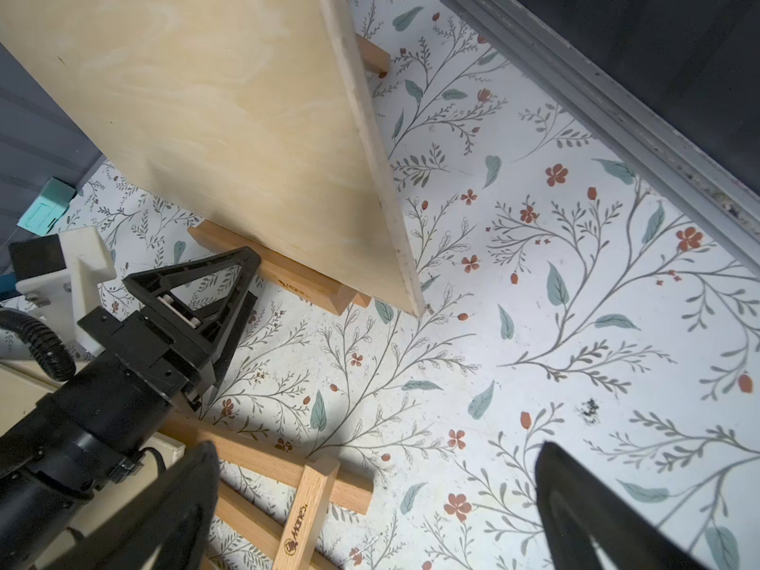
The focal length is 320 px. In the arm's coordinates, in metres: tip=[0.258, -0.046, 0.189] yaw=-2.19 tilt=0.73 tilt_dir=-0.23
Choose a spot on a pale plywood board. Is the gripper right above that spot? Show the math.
Pale plywood board: at (219, 96)
Going straight down, the gripper lands at: (454, 390)
Error right in the picture ≈ -0.068 m
Error up in the picture ≈ 0.127 m
Picture right, in the arm's axes = (cos(yaw), sin(yaw)) = (cos(-2.19), sin(-2.19)) = (-0.580, -0.814)
Picture up, in the arm's axes = (-sin(yaw), cos(yaw)) = (0.814, -0.580)
Move = error right · picture right + error up · picture up = -0.068 · (-0.580, -0.814) + 0.127 · (0.814, -0.580) = (0.143, -0.018) m
Goal = tip + move = (0.258, -0.046) + (0.143, -0.018) = (0.401, -0.064) m
Distance to move = √(0.143² + (-0.018)²) = 0.144 m
Lined up (within 0.02 m)? 0.144 ≥ 0.02, so no
